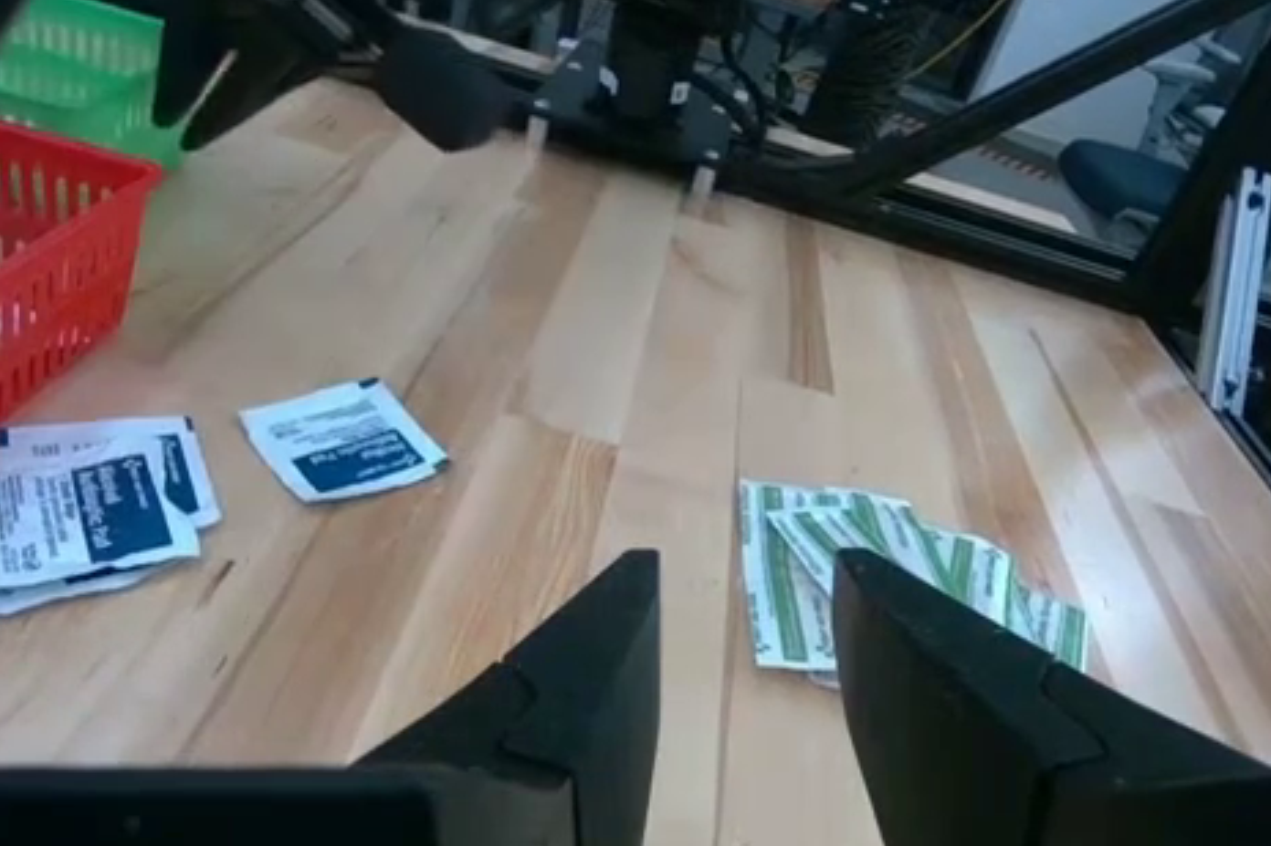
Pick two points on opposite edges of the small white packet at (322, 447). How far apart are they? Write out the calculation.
Real size ≈ 4.9 cm
Endpoints: (267, 462), (418, 424)
Size in the image = √((418 − 267)² + (462 − 424)²) = 156 px
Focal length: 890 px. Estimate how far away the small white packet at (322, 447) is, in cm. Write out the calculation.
Distance = focal length × real size ÷ size in the image = 890 × 4.9 ÷ 156 = 28.0 cm
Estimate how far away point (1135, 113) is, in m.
2.84
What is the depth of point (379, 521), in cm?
26.1
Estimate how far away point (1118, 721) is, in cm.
6.4
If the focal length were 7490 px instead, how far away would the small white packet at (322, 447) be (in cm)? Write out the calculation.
Distance = focal length × real size ÷ size in the image = 7490 × 4.9 ÷ 156 = 235.3 cm
